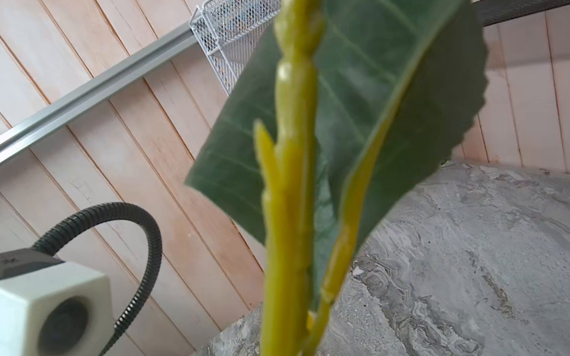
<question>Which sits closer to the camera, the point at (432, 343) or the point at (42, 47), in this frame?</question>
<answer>the point at (432, 343)</answer>
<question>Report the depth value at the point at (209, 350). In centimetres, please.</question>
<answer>56.6 centimeters</answer>
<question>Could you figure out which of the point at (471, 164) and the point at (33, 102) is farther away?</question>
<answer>the point at (471, 164)</answer>
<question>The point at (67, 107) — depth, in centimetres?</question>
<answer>50.8 centimeters</answer>
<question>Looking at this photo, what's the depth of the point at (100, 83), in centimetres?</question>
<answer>51.5 centimeters</answer>
